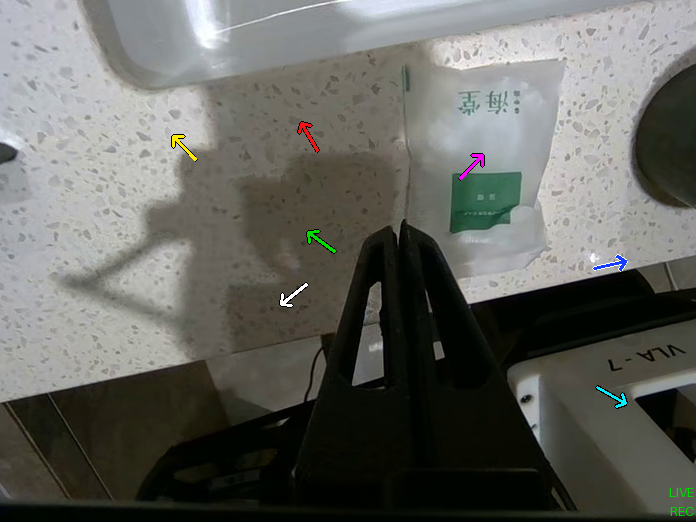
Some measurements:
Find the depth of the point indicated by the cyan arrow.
12.7 inches
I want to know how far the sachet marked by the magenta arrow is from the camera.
7.5 inches
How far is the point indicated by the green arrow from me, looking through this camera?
8.6 inches
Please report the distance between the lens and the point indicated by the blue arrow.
9.6 inches
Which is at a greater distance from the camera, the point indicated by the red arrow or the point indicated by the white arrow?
The point indicated by the white arrow
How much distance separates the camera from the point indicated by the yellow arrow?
7.6 inches
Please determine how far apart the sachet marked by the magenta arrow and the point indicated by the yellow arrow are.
5.0 inches
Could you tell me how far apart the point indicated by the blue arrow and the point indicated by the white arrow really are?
7.1 inches
